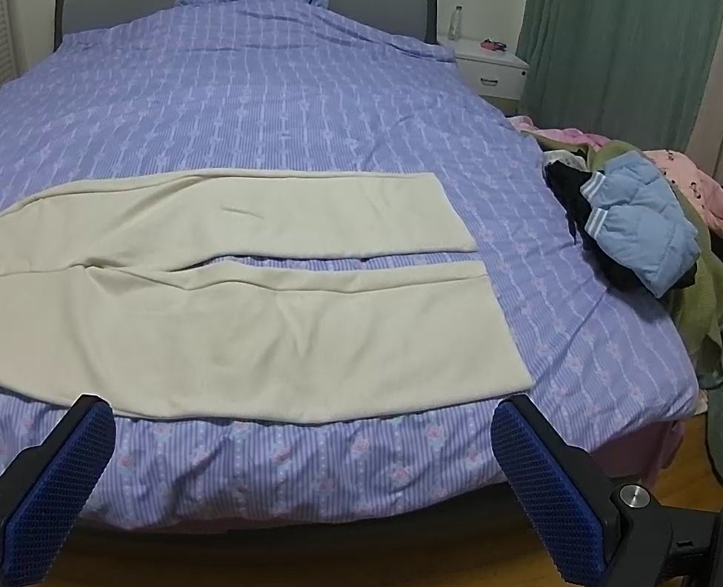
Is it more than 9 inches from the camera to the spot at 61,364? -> Yes.
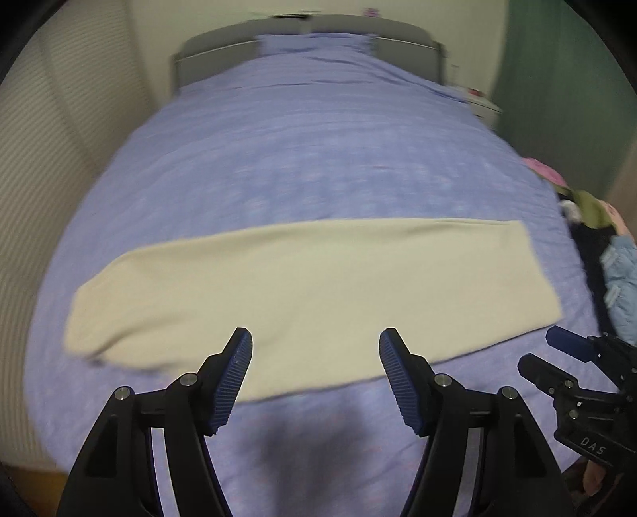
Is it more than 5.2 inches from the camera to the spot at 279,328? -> Yes.
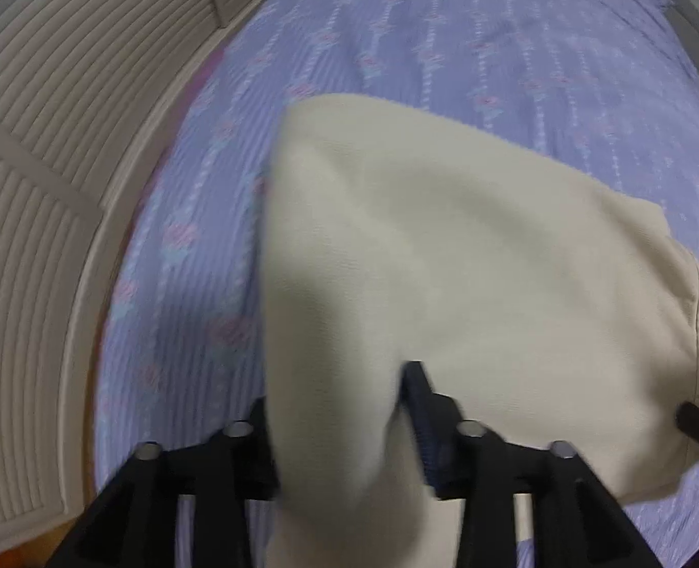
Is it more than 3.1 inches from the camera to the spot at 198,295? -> Yes.
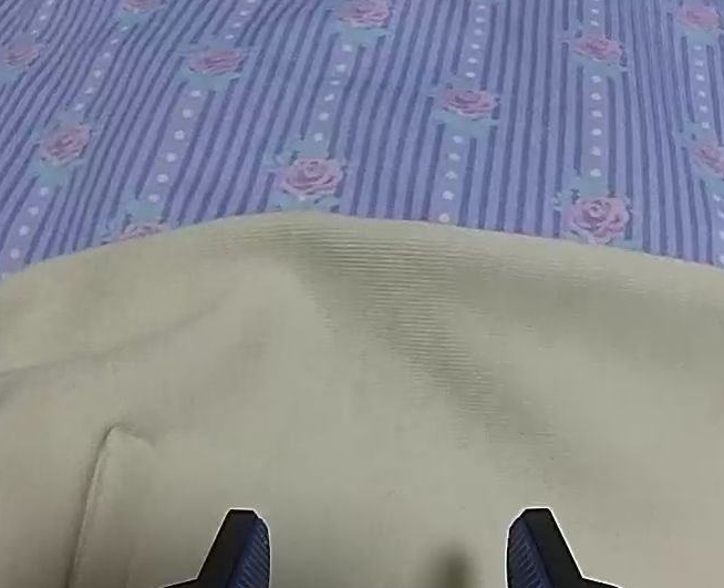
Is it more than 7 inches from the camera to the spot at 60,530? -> No.
